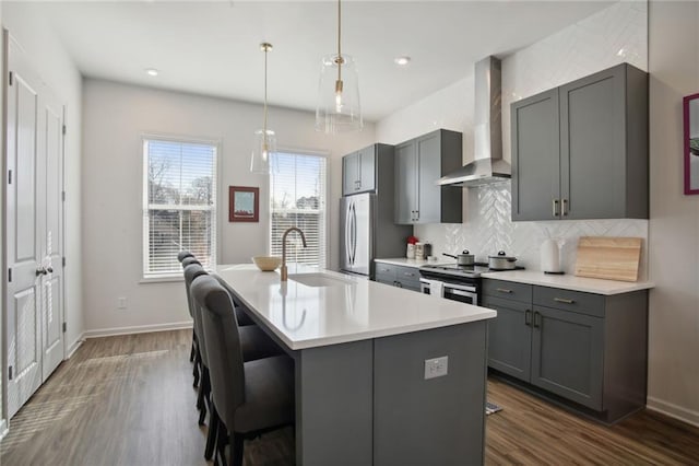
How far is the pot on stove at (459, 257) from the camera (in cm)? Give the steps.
Endpoints: (442, 253), (474, 262)
Actual span ≈ 35.1 cm
Apparent span = sqrt((474 - 442)^2 + (262 - 253)^2) = 33 px
Focal length ≈ 370 px
Distance from the camera = focal length * actual span / apparent span = 370 * 35.1 / 33 = 393.5 cm
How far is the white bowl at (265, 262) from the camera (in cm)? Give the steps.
Endpoints: (252, 261), (281, 261)
Actual span ≈ 25.7 cm
Apparent span = 281 - 252 = 29 px
Distance from the camera = focal length * actual span / apparent span = 370 * 25.7 / 29 = 327.9 cm
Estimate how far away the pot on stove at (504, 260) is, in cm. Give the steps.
Endpoints: (488, 260), (516, 260)
Actual span ≈ 26.3 cm
Apparent span = 516 - 488 = 28 px
Distance from the camera = focal length * actual span / apparent span = 370 * 26.3 / 28 = 347.5 cm
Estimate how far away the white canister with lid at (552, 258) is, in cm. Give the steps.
Endpoints: (547, 238), (552, 273)
Actual span ≈ 30.3 cm
Apparent span = sqrt((552 - 547)^2 + (273 - 238)^2) = 35 px
Distance from the camera = focal length * actual span / apparent span = 370 * 30.3 / 35 = 320.3 cm
